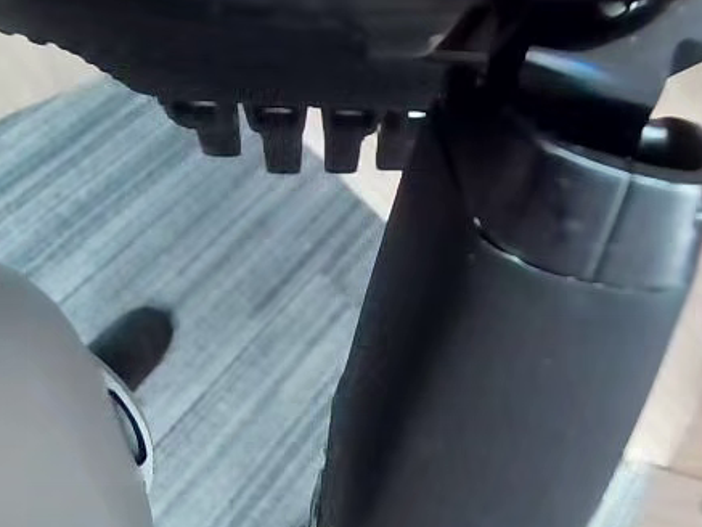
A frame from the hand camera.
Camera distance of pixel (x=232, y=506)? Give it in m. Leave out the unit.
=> 0.549
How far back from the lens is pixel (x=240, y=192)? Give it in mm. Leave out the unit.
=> 601
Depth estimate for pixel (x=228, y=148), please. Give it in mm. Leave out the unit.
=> 131
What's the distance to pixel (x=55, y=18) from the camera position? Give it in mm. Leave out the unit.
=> 53
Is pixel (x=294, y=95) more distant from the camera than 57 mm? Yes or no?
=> yes
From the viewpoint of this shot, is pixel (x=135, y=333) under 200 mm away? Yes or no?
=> no
